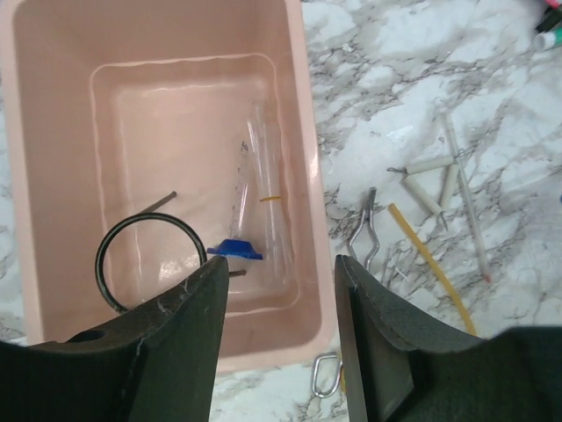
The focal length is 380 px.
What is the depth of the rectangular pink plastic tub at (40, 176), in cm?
26.2
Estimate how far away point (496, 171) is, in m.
0.45
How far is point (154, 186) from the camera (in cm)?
40.5
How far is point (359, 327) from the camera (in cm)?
9.4
